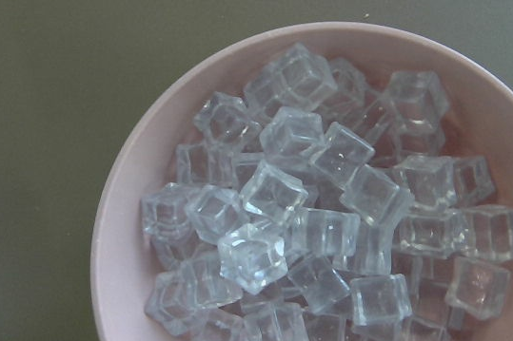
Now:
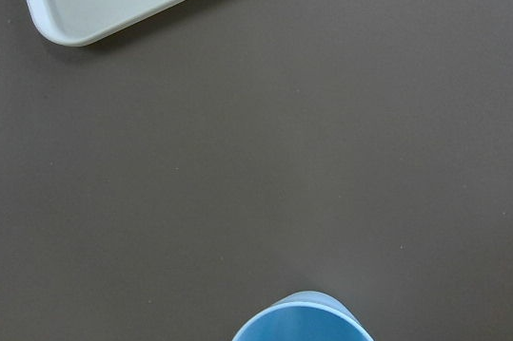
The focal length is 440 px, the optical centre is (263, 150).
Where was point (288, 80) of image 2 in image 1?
out of view
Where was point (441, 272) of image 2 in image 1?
[13, 288]
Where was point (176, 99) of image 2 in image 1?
out of view
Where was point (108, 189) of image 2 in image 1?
out of view
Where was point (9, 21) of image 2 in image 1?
out of view
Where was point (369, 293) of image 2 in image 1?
out of view
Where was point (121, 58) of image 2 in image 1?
out of view
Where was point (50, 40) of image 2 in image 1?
out of view
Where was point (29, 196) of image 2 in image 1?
out of view
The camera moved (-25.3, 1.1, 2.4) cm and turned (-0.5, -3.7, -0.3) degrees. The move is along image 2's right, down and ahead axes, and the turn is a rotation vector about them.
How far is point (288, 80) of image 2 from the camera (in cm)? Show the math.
Match in image 1: out of view, so can't triangulate
Estimated depth: about 29.9 cm
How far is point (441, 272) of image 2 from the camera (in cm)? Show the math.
Match in image 1: (13, 288)
Lens distortion: small
Without the rotation = (13, 288) rotated by (0.5, 3.7, 0.3) degrees = (49, 278)
Shift in x = 49 - 441 = -392 px
Pixels from centre = 49 - 263 = -214 px
Depth = (focal length * move right - pixels from centre * move ahead) / shift = (440 * (-25.3) - (-214) * 2.4) / (-392) = (-11132 - (-513.6)) / (-392) = -10618.4 / (-392) = 27.1 cm
